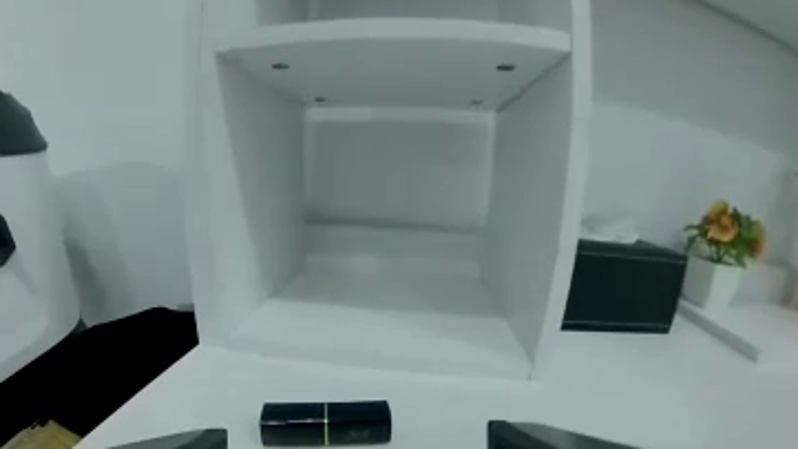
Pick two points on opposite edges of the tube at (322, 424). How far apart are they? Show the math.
Physical size ≈ 7.1 cm
Edges: (259, 426), (390, 423)
Size in pixels = √((390 - 259)² + (426 - 423)²) = 131 px
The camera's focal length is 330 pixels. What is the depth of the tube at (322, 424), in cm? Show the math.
Distance = focal length · physical size / size in pixels = 330 · 7.1 / 131 = 17.9 cm
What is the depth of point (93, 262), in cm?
58.2
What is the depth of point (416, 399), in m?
0.217
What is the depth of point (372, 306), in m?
0.346
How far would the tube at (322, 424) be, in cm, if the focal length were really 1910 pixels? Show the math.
Distance = focal length · physical size / size in pixels = 1910 · 7.1 / 131 = 103.5 cm
